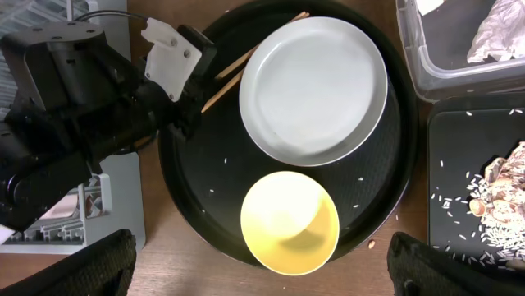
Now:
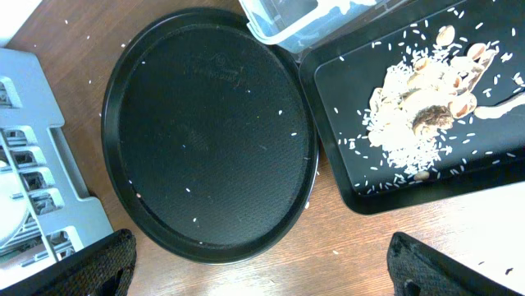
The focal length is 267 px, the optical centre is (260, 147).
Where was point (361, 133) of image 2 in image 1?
[461, 196]
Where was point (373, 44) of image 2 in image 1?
[512, 111]
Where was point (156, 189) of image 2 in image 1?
[206, 170]
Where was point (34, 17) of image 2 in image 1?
out of view
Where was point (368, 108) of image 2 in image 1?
[480, 175]
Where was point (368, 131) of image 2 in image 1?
[471, 198]
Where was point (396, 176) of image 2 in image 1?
[485, 254]
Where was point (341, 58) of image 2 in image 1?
[468, 113]
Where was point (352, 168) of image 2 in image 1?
[436, 228]
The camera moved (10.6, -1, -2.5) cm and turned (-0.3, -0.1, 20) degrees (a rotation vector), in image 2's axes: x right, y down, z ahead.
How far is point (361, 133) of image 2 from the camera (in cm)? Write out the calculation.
In image 1: (461, 196)
Lens distortion: small
With the camera's turn undone = (461, 196) rotated by (0.3, 0.1, -20) degrees = (466, 123)
Disparity in x = 466 − 361 = 105 px
Pixels from centre = 466 − 260 = 206 px
Depth = (focal length × move right − pixels from centre × move ahead) / disparity = (267 × 10.6 − 206 × (-2.5)) / 105 = (2830.2 − (-515)) / 105 = 3345.2 / 105 = 31.9 cm
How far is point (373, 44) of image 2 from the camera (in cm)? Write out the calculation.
In image 1: (512, 111)
Lens distortion: small
With the camera's turn undone = (512, 111) rotated by (0.3, 0.1, -20) degrees = (485, 25)
Disparity in x = 485 − 373 = 112 px
Pixels from centre = 485 − 260 = 225 px
Depth = (focal length × move right − pixels from centre × move ahead) / disparity = (267 × 10.6 − 225 × (-2.5)) / 112 = (2830.2 − (-562.5)) / 112 = 3392.7 / 112 = 30.3 cm
